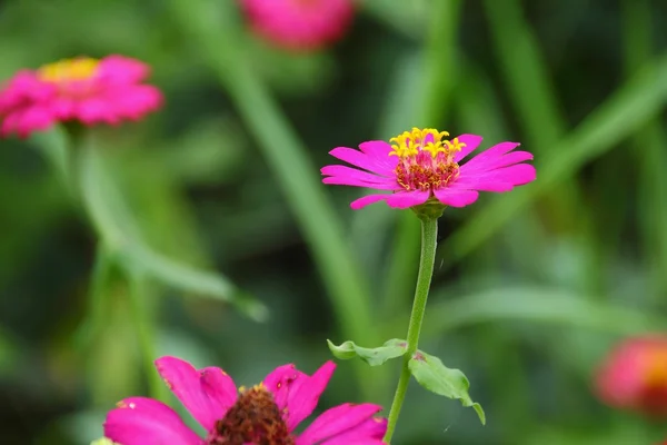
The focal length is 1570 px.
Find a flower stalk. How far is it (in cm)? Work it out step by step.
Location: (416, 316)
Endpoints: (389, 443), (434, 216)
Size in the image = sqrt((434 - 389)^2 + (443 - 216)^2) = 231 px
Actual size ≈ 6.6 cm
Distance = focal length * actual size / size in the image = 1570 * 6.6 / 231 = 44.9 cm
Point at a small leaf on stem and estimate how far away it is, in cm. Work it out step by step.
Location: (369, 353)
Endpoints: (331, 352), (405, 350)
Size in the image = sqrt((405 - 331)^2 + (352 - 350)^2) = 74 px
Actual size ≈ 2.0 cm
Distance = focal length * actual size / size in the image = 1570 * 2.0 / 74 = 42.4 cm
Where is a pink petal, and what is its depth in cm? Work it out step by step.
Location: (199, 389)
Endpoints: (157, 359), (227, 409)
Size in the image = sqrt((227 - 157)^2 + (409 - 359)^2) = 86 px
Actual size ≈ 2.4 cm
Distance = focal length * actual size / size in the image = 1570 * 2.4 / 86 = 43.8 cm
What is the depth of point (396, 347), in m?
0.445
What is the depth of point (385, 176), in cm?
49.5
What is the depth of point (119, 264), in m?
0.618
